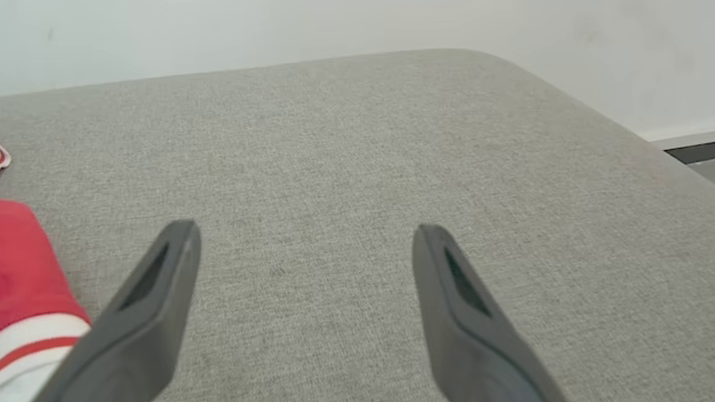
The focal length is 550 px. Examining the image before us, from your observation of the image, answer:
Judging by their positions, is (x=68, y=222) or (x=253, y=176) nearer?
(x=68, y=222)

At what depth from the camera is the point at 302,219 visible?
0.280 metres

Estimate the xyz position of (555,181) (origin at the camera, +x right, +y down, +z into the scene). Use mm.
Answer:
(116, -12, 330)

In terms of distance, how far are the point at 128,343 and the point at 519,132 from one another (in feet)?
1.126

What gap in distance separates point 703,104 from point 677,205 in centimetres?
83.9

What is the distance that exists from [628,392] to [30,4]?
65.6 centimetres

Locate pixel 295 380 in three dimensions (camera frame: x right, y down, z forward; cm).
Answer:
(-2.4, 6.8, 21.0)

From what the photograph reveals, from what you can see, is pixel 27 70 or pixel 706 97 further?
pixel 706 97

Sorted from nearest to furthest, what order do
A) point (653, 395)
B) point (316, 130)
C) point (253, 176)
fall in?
point (653, 395) < point (253, 176) < point (316, 130)

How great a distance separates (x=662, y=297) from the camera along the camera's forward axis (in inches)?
10.30

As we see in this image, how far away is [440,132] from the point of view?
1.210 feet

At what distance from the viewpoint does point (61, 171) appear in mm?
301

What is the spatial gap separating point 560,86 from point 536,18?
0.436ft

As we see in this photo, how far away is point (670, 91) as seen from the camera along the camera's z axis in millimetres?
970

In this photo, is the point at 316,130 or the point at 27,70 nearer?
the point at 316,130

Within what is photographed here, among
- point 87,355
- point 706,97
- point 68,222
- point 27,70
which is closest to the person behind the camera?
point 87,355

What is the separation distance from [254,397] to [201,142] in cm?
18.5

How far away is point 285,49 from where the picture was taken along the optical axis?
692 millimetres

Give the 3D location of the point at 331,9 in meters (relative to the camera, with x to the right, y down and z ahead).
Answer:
(-0.035, -0.247, 0.683)

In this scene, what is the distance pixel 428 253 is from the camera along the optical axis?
0.100 metres

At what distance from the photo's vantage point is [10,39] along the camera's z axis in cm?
57.8

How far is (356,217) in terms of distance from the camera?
28.3 cm

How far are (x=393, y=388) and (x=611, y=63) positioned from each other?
0.837m
